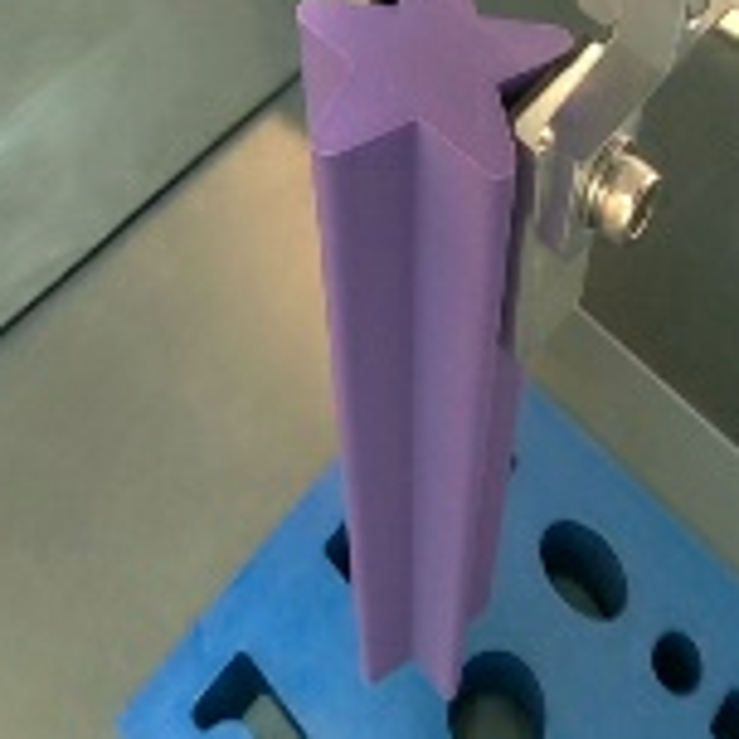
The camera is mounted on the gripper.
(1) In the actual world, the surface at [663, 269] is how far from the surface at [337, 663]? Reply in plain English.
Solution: Roughly 24.7 cm in a straight line.
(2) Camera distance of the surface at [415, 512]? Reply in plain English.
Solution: It's 17.2 cm away.
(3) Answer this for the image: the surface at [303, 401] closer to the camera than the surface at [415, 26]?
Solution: No.
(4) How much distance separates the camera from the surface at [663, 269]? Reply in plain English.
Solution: The surface at [663, 269] sits about 42.6 cm away.
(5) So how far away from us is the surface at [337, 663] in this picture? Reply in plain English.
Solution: 34.3 cm from the camera.
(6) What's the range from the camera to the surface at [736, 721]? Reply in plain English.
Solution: Maybe 33.3 cm.
